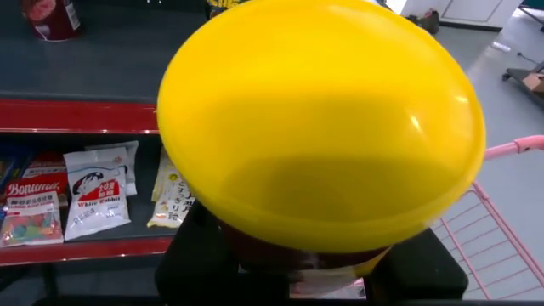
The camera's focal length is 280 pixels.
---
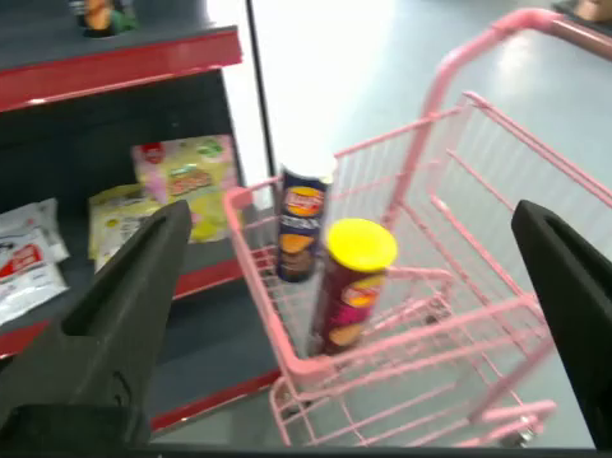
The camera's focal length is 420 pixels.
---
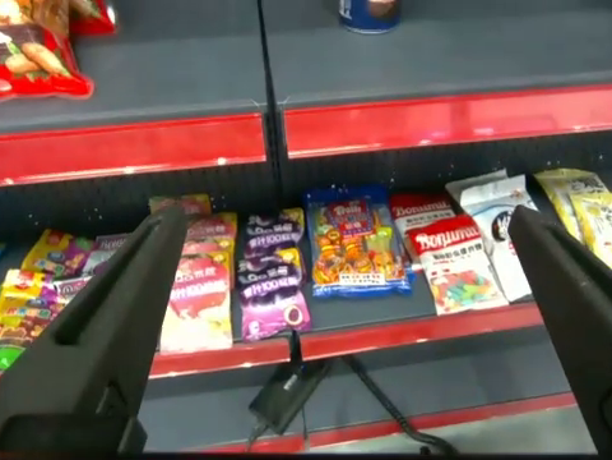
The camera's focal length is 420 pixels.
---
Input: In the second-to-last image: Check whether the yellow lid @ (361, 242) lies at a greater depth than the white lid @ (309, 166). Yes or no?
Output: No
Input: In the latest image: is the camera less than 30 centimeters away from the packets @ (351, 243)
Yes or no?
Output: No
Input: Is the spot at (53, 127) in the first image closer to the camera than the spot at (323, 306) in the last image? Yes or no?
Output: Yes
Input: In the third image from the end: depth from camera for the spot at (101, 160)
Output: 71.7 centimeters
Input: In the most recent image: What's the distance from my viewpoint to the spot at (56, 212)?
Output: 80.4 centimeters
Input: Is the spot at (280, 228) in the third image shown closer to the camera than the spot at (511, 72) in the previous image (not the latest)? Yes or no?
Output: Yes
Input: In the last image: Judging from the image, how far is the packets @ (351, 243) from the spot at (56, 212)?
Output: 56.2 centimeters
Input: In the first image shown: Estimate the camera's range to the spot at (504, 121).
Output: 232.5 centimeters
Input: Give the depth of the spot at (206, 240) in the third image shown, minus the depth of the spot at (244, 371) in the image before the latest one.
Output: -30.4 centimeters
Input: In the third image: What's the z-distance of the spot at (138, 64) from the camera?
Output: 40.6 centimeters
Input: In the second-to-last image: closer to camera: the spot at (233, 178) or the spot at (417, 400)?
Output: The spot at (233, 178)
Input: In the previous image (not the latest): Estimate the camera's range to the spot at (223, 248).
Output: 81.0 centimeters
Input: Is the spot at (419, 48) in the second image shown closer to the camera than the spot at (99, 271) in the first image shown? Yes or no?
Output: No
